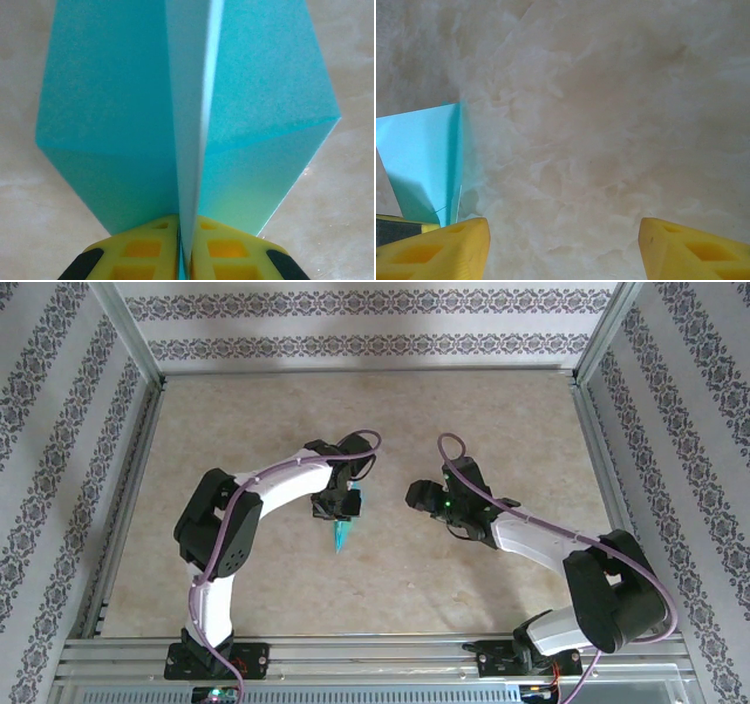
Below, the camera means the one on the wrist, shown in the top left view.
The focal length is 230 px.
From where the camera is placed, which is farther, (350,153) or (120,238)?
(350,153)

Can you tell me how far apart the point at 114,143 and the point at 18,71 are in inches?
2.18

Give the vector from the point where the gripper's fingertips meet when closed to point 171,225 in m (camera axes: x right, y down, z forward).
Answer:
(-0.005, -0.006, -0.015)

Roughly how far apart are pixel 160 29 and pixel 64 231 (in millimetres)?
106

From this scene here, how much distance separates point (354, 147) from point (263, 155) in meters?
0.057

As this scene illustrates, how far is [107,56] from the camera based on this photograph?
69 mm

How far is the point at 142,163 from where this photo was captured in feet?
0.220

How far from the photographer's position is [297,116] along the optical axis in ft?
0.227

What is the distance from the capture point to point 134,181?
7.2cm

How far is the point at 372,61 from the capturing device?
0.087 meters

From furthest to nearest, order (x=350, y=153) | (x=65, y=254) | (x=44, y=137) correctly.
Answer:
(x=65, y=254), (x=350, y=153), (x=44, y=137)

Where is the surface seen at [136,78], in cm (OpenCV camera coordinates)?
(-1.4, -1.9, 6.9)

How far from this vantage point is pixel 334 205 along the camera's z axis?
11.1 centimetres

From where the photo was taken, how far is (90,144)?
0.065 m

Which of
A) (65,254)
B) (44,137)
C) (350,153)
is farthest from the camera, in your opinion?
(65,254)

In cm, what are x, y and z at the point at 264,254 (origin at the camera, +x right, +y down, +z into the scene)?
(2.2, 3.0, 6.1)

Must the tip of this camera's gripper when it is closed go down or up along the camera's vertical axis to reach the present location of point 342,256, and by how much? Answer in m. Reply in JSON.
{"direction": "down", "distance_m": 0.028}

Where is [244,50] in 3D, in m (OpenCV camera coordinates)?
(0.018, -0.028, 0.069)

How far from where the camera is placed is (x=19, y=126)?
9.5cm

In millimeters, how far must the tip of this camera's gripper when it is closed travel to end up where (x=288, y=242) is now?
64

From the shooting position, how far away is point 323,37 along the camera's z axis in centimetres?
8.3

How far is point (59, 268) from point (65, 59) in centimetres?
11.5

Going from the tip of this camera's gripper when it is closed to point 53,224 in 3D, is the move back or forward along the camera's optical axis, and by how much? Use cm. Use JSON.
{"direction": "forward", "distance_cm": 2.0}

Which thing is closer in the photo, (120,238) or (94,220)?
(120,238)

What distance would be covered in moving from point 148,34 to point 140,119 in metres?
0.026

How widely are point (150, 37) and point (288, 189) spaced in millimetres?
72

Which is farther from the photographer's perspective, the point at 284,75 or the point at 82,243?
the point at 82,243
